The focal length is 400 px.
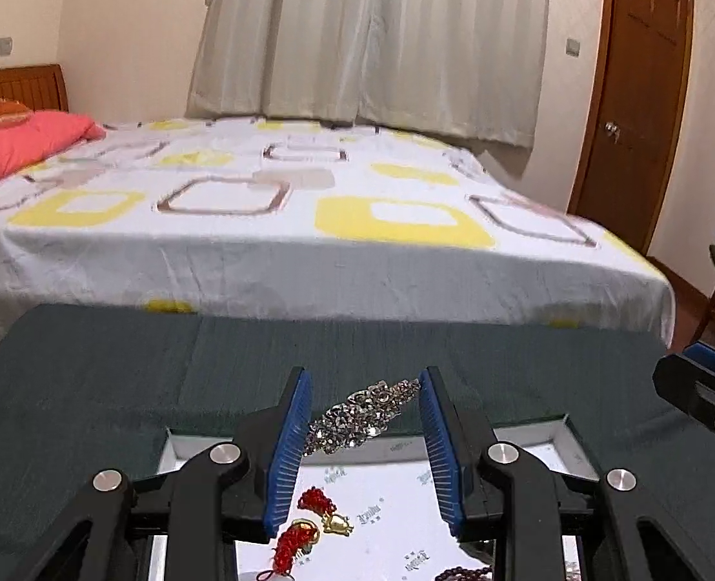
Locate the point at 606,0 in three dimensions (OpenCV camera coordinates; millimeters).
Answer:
(1365, -1591, 1428)

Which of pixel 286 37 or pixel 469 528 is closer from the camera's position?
pixel 469 528

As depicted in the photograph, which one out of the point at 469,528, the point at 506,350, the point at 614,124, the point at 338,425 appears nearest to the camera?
the point at 469,528

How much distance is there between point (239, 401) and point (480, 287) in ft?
1.117

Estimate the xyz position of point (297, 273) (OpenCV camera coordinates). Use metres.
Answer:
(-0.075, -0.022, 0.500)

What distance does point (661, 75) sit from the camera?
1609mm

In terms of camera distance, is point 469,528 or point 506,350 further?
point 506,350

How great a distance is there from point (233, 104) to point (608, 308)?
1.693 metres

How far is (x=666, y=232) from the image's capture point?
2093mm

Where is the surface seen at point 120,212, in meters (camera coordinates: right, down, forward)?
(-0.383, -0.124, 0.555)

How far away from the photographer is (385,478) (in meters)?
0.278

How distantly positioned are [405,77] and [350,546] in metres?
1.783

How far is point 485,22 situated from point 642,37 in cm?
106.9

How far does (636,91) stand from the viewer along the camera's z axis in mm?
1669

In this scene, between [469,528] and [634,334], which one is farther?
[634,334]

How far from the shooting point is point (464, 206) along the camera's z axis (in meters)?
0.711

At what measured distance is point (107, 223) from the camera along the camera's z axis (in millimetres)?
509

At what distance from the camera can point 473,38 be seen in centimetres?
150.1

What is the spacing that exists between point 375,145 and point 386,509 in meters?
1.274

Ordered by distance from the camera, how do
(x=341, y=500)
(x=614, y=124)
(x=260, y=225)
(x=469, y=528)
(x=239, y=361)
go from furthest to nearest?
(x=614, y=124) → (x=260, y=225) → (x=239, y=361) → (x=341, y=500) → (x=469, y=528)

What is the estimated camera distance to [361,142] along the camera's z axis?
1.331 meters

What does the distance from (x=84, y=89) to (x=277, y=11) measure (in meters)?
1.094

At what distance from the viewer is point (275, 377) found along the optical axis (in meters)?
0.395
